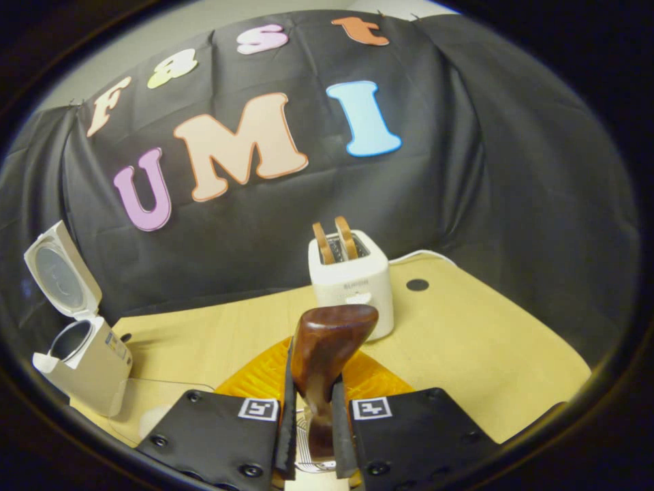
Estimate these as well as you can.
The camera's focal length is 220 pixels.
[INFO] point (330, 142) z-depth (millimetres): 578
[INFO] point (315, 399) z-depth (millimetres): 86
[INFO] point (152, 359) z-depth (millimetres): 344
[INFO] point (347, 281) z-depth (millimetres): 315
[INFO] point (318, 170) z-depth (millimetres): 599
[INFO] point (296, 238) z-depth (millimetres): 661
